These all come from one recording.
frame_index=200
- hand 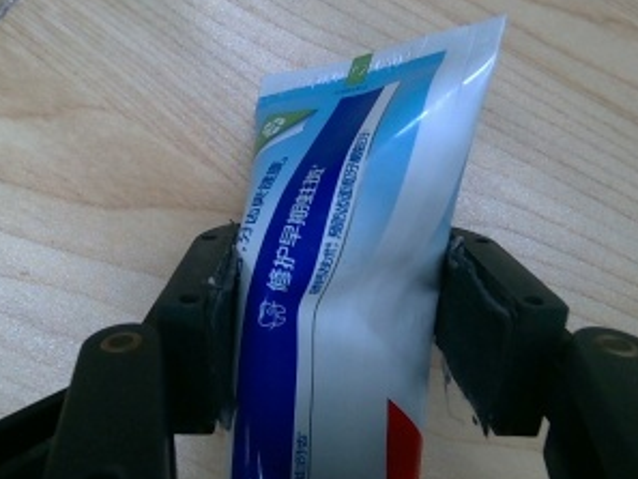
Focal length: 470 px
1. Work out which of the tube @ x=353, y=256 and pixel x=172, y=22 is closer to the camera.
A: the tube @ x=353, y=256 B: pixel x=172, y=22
A
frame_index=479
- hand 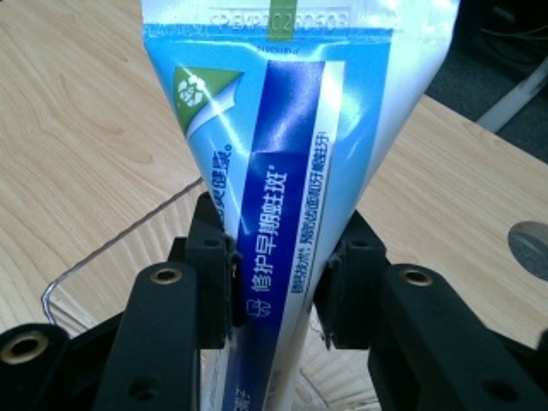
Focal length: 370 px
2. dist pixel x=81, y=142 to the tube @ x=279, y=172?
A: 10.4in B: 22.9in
A
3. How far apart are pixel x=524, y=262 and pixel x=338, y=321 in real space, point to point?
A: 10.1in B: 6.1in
A
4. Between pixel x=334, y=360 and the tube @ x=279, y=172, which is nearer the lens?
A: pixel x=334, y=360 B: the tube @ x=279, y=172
B
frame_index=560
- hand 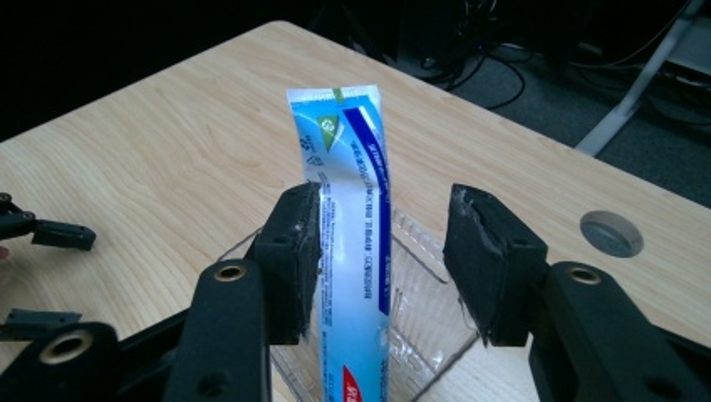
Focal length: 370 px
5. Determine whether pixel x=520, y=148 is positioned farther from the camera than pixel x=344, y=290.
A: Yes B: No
A
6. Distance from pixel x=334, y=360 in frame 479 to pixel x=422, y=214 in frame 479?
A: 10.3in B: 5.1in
B
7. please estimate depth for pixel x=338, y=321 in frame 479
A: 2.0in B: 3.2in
B
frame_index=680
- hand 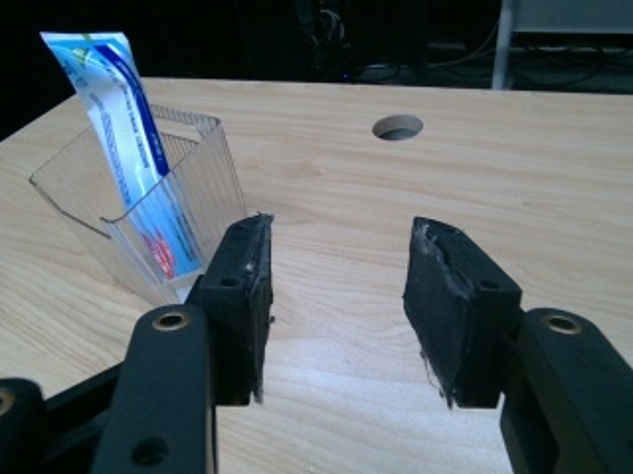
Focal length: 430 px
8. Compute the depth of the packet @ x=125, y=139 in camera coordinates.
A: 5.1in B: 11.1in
B
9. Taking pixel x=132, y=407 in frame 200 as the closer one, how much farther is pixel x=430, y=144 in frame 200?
0.9in
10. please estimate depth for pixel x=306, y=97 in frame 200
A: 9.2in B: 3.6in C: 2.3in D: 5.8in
B
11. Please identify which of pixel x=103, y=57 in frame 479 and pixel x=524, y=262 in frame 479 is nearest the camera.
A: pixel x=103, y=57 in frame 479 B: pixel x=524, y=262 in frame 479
B
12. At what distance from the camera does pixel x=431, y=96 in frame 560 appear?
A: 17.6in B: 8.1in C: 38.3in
A
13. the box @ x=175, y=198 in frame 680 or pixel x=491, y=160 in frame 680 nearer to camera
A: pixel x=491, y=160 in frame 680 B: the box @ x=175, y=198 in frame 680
B
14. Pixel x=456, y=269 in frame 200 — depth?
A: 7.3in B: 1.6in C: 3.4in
C
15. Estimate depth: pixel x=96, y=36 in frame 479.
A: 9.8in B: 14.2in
B
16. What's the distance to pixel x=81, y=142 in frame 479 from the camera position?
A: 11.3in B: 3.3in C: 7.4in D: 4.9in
A
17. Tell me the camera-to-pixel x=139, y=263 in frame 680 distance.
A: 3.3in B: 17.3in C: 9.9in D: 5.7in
C
